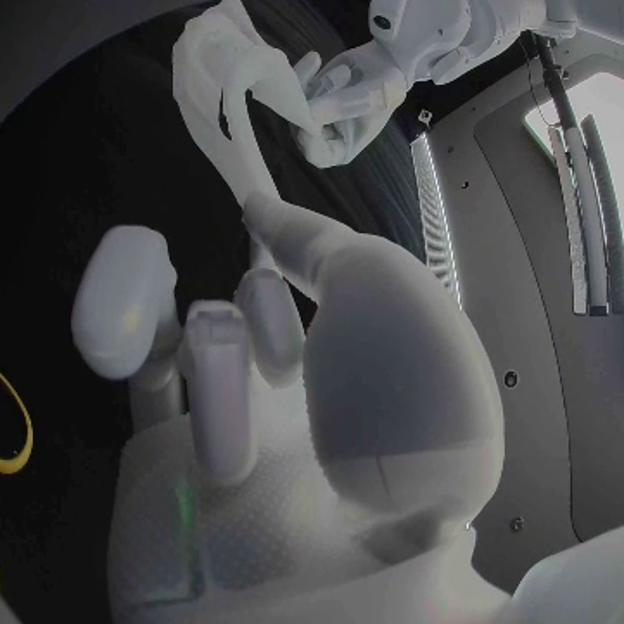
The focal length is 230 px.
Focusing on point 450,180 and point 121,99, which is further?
point 450,180

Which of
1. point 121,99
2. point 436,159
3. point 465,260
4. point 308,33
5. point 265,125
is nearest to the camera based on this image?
point 121,99

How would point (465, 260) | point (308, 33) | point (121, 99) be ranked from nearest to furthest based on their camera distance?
point (121, 99) → point (308, 33) → point (465, 260)

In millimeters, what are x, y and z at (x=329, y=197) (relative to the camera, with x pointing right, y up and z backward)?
(72, 373, -905)

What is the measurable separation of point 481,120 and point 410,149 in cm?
84.9

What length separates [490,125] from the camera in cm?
153.3

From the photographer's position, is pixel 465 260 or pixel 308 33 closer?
pixel 308 33

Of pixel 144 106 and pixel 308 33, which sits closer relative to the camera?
pixel 144 106

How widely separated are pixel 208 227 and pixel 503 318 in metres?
1.608

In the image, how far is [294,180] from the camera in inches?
30.32

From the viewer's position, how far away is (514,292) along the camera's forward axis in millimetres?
1155

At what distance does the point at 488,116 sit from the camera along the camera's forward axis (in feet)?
5.122

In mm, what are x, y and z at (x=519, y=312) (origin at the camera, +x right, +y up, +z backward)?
(1275, -37, -1107)

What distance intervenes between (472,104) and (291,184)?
2.488 m

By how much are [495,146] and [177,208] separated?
2.378 metres

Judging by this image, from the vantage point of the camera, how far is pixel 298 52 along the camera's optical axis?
956 millimetres

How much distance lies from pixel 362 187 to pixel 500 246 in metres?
1.082

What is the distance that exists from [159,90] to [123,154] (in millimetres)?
207

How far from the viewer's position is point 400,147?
1.905 meters

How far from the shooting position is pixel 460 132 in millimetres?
1790

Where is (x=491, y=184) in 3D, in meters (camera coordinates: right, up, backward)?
(1.463, 0.784, -1.430)

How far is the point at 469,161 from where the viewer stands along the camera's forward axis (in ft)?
5.394

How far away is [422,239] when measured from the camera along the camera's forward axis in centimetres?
178.7
